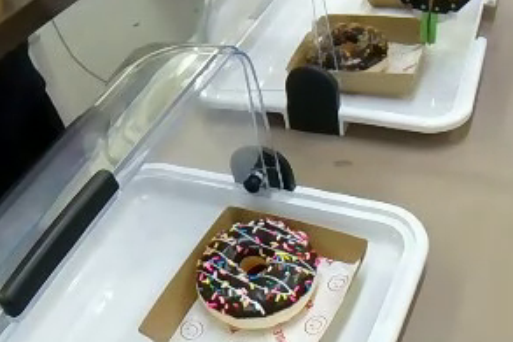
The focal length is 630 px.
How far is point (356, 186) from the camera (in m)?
0.57
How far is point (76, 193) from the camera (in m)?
0.34
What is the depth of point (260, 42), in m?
0.76
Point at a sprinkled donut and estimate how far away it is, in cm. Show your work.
Position in the image: (256, 270)
Edge pixels: (196, 273), (316, 273)
Size in the image = 316 − 196 = 120 px
Actual size ≈ 9.1 cm
Distance = focal length × actual size ÷ size in the image = 630 × 9.1 ÷ 120 = 47.8 cm
